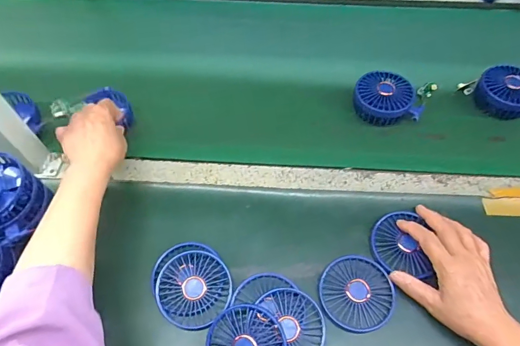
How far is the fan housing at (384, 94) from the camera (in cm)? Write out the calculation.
Opposite edges: (353, 106), (423, 106)
Actual span ~ 10.9 cm
Span in pixels = 423 - 353 = 70 px
Focal length ~ 380 px
Distance = focal length * actual span / span in pixels = 380 * 10.9 / 70 = 59.2 cm
